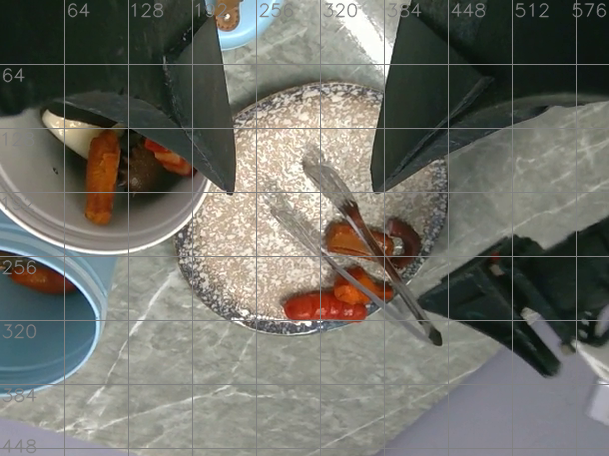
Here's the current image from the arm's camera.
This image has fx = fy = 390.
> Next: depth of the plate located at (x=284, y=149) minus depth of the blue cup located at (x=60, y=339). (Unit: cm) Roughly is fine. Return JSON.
{"estimate_cm": 10}
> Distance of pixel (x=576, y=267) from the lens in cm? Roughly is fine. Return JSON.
{"estimate_cm": 30}
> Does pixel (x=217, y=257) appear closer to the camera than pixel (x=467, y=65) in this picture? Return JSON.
{"estimate": false}
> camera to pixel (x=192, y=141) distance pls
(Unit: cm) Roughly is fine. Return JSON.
{"estimate_cm": 9}
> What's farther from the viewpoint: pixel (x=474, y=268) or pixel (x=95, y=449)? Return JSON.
{"estimate": "pixel (x=95, y=449)"}
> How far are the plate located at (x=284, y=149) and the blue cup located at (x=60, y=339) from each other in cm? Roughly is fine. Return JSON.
{"estimate_cm": 23}
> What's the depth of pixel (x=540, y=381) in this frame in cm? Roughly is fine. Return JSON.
{"estimate_cm": 57}
